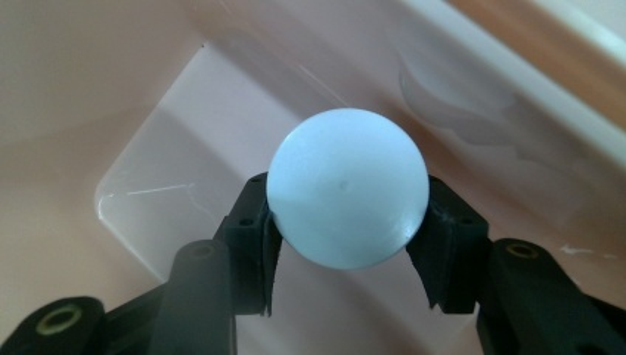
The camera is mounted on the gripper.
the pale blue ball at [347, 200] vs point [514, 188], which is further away point [514, 188]
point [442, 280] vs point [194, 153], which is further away point [194, 153]
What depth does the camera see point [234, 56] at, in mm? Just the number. 176
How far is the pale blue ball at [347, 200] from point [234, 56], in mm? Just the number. 130
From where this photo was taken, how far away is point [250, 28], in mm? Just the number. 174
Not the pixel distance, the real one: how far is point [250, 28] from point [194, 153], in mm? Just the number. 75
